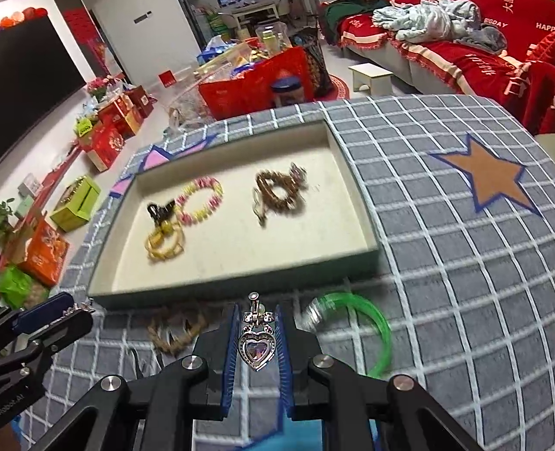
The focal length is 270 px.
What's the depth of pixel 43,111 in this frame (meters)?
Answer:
About 1.474 meters
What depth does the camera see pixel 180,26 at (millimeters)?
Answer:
About 3369 millimeters
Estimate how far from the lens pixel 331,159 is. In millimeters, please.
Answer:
About 315 millimeters
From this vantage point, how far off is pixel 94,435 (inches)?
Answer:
About 1.4 inches
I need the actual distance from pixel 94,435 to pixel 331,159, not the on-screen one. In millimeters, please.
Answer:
About 325 millimeters
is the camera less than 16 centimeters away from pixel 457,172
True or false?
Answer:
False
